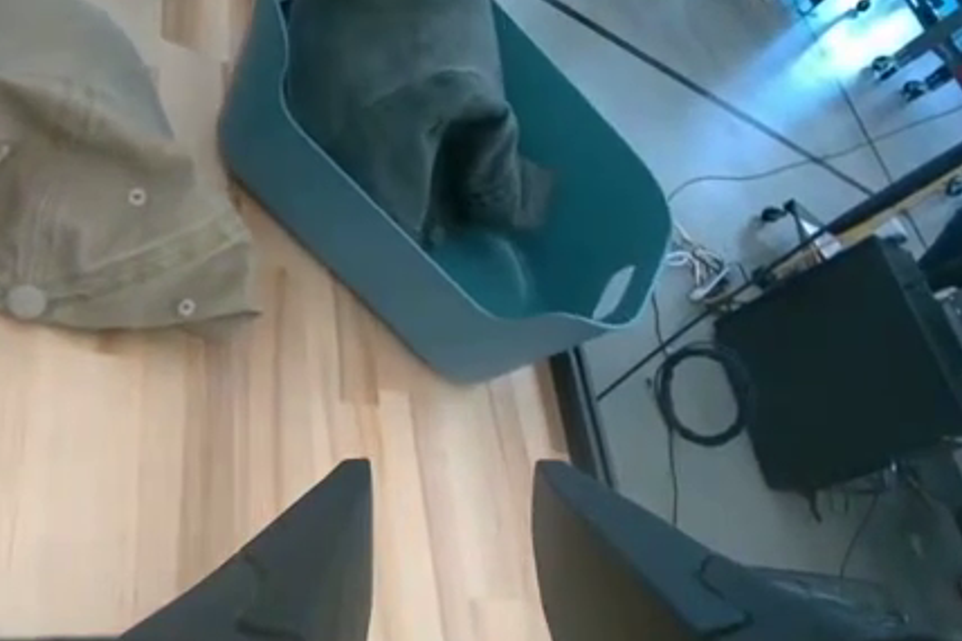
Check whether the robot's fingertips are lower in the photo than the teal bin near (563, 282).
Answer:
yes
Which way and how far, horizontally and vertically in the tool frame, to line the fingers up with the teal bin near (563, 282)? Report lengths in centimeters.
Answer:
right by 11.1 cm; down by 7.1 cm
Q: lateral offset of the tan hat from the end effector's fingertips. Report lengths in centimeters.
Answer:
left by 17.1 cm
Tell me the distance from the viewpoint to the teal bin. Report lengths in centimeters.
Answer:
51.8 cm
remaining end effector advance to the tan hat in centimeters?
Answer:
22.5 cm
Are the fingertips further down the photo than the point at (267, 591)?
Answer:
no
